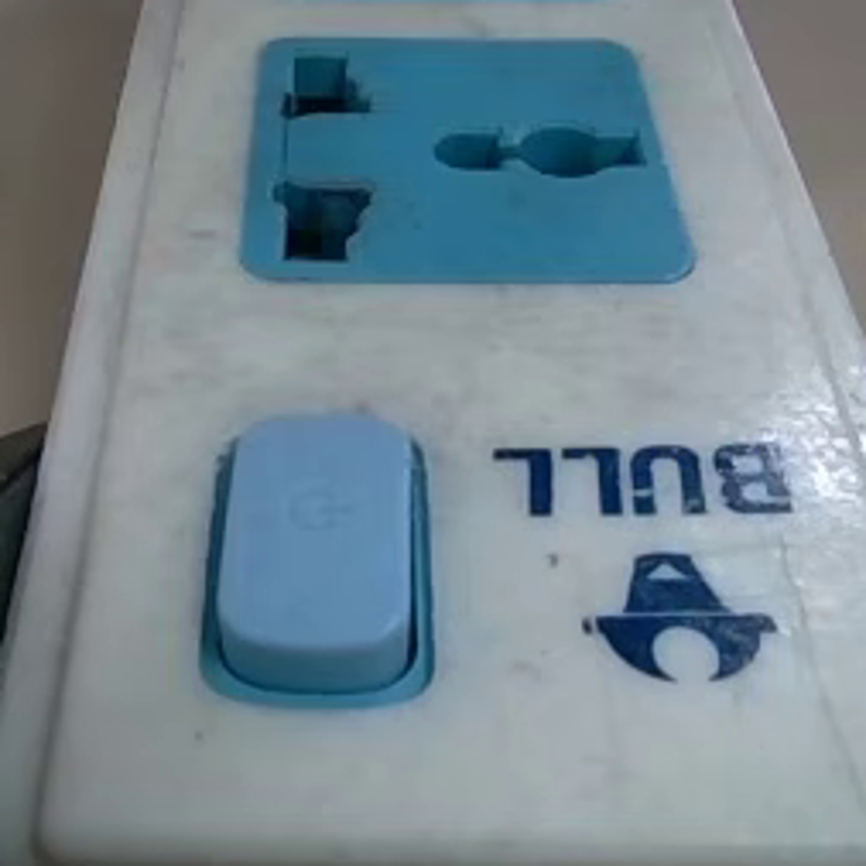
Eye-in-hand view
Operator: Would making a life-size cutout of the power strip at <501, 706> as large as the blue switch at <316, 604> really is require scaling it up?
Robot: no
Operator: If held right in front of the wrist camera, which would block less of the view, the power strip at <501, 706> or the blue switch at <316, 604>?
Robot: the blue switch
